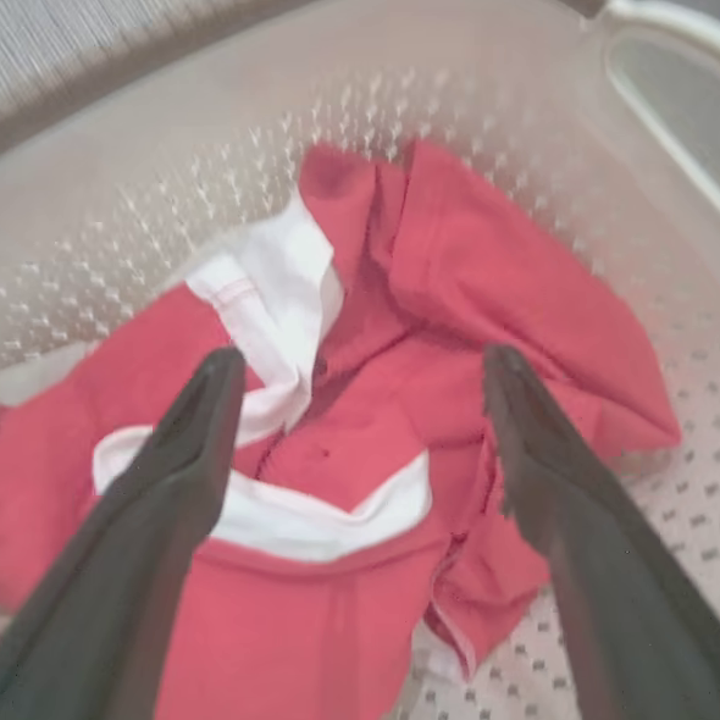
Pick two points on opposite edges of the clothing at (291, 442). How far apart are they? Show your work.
Physical size ≈ 18.9 cm
Endpoints: (142, 310), (509, 635)
Size in pixels = √((509 - 142)² + (635 - 310)²) = 490 px
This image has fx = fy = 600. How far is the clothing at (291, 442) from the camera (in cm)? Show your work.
Distance from the camera = focal length × physical size / size in pixels = 600 × 18.9 / 490 = 23.1 cm
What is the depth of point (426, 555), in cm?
21.4
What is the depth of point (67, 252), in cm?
20.2
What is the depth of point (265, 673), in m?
0.194
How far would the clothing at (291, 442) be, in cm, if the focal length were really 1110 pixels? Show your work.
Distance from the camera = focal length × physical size / size in pixels = 1110 × 18.9 / 490 = 42.8 cm
